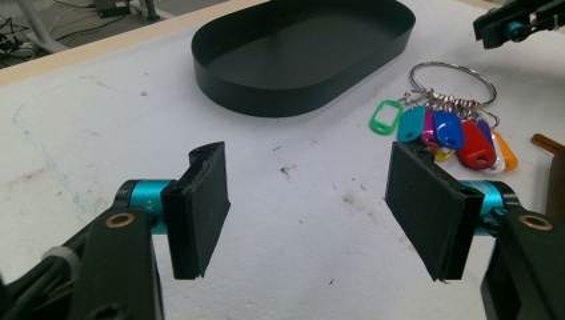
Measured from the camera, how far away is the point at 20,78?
274 millimetres

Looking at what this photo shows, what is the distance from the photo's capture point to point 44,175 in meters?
0.199

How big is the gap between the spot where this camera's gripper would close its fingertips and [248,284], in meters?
0.083

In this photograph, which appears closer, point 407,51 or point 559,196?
point 559,196

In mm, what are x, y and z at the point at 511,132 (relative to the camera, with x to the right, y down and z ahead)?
(210, -24, 261)

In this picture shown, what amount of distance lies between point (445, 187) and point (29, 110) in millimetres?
311

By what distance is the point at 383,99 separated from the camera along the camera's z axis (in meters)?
0.283

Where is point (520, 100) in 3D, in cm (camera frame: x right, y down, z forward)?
(24.9, -6.1, 29.8)

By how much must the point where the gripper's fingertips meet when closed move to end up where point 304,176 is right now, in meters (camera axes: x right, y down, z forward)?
(0.006, 0.006, 0.100)

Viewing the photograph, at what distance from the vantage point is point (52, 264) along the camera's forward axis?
2.42 inches

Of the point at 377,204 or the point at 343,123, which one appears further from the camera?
the point at 343,123

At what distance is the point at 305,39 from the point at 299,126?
6.23 inches

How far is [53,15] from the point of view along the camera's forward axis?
1707 mm

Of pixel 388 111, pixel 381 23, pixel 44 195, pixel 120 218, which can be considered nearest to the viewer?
pixel 120 218

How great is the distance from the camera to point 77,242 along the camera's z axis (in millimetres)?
66

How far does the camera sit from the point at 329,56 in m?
0.329

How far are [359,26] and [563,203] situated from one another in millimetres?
302

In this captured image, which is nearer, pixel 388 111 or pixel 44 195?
pixel 44 195

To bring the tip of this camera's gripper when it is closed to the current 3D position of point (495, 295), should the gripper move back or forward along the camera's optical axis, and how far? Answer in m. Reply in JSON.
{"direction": "back", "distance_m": 0.042}

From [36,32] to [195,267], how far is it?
5.982 feet

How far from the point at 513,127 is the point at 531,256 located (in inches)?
10.78

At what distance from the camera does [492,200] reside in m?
0.079

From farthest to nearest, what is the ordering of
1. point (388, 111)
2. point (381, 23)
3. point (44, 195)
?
point (381, 23) → point (388, 111) → point (44, 195)

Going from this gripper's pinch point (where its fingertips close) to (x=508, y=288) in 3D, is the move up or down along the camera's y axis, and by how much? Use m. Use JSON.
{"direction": "down", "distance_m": 0.024}

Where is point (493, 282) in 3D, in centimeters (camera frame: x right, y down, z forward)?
(5.3, 3.1, 7.2)

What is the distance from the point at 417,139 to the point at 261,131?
127 mm

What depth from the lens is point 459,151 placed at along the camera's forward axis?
23.0cm
